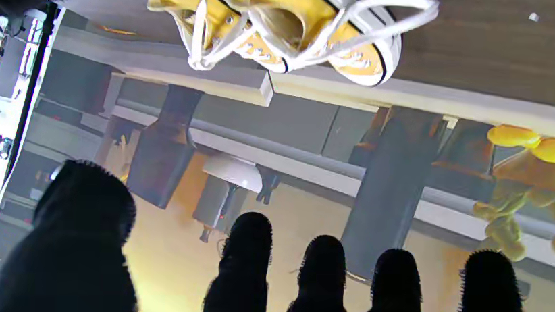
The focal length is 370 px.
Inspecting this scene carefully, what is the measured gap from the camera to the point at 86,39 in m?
1.023

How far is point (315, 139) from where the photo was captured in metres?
0.576

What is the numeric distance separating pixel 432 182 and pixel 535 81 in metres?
0.166

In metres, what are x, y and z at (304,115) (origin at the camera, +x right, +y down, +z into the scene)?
(0.045, -0.065, 0.596)

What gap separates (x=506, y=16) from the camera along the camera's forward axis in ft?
0.910

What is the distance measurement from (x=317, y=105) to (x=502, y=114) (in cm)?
26.4

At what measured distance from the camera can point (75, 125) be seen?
98.5cm

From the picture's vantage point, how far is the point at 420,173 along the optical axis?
47.6 cm

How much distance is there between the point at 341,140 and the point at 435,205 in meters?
0.166

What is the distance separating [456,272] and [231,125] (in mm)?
439

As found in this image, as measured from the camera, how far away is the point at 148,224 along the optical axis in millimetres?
757

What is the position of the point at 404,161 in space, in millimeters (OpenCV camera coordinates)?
(173, 7, 491)

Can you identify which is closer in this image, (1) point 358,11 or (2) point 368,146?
(1) point 358,11

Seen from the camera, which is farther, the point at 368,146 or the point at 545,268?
the point at 368,146

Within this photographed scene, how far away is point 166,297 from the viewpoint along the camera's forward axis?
68.6 cm

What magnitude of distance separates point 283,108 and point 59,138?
71.1 cm

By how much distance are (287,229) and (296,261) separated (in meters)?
0.049

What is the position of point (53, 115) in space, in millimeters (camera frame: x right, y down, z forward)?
(-613, -109, 1062)

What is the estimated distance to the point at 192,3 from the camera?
0.370 meters

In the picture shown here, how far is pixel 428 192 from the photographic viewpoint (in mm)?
465
